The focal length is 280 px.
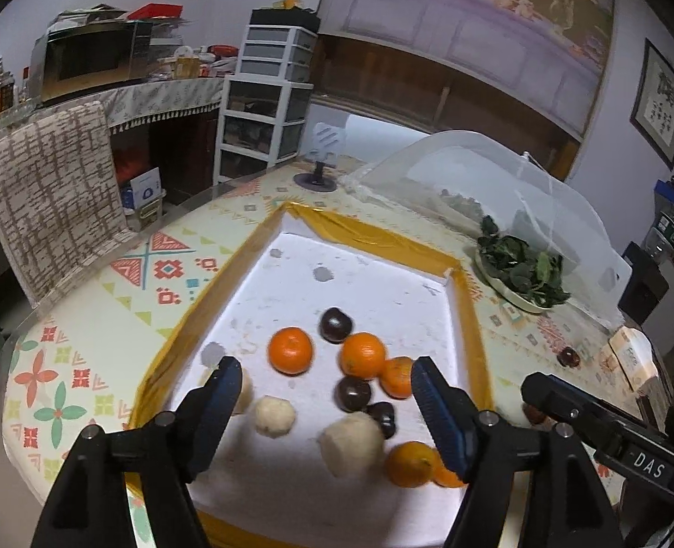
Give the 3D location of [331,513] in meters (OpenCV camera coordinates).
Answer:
(-0.002, 0.148, 0.129)

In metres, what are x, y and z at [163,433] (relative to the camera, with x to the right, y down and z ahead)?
(-0.049, 0.045, 0.060)

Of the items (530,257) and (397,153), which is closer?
(530,257)

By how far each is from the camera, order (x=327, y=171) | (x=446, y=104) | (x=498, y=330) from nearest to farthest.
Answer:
1. (x=498, y=330)
2. (x=327, y=171)
3. (x=446, y=104)

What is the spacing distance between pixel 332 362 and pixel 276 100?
4.470ft

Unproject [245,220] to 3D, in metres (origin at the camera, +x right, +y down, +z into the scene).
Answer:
(-0.120, -0.071, 0.356)

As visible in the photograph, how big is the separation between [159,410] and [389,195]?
48.6 cm

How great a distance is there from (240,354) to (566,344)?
475 millimetres

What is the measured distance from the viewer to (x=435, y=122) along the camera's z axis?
4.370 feet

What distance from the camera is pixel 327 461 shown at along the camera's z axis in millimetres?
153

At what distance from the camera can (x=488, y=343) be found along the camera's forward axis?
0.295 metres

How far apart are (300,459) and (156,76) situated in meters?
1.473

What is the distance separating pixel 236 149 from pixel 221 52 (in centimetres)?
69.3

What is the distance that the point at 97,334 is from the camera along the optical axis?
17.3 cm

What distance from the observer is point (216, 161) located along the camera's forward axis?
56.84 inches

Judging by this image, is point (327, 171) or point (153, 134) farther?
point (153, 134)

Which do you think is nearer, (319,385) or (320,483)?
(320,483)

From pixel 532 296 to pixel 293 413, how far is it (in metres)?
0.400

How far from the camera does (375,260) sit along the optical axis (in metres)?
0.350

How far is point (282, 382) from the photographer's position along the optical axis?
0.647 feet

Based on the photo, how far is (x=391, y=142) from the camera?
2.864 feet

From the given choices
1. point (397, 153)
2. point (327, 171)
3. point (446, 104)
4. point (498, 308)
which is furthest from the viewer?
point (446, 104)

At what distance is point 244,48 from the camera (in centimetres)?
106.8
